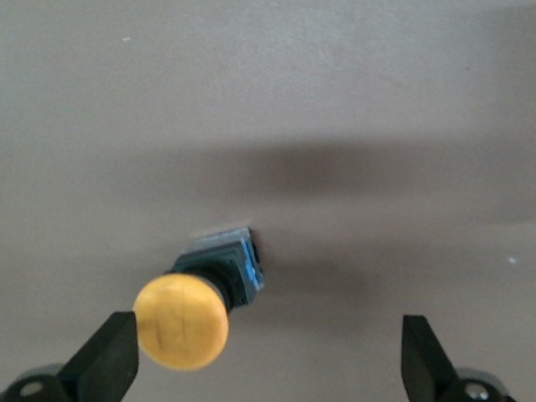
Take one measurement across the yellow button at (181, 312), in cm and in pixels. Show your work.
Actual size ≈ 3.7 cm
Endpoints: (181, 274), (181, 369)
Apparent size = 369 - 274 = 95 px
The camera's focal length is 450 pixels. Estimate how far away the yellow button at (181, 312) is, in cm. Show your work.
Depth = focal length * actual size / apparent size = 450 * 3.7 / 95 = 17.5 cm
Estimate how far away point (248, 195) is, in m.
0.244
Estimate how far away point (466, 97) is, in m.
0.232
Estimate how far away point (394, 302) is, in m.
0.249
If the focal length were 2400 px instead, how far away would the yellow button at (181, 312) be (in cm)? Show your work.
Depth = focal length * actual size / apparent size = 2400 * 3.7 / 95 = 93.5 cm
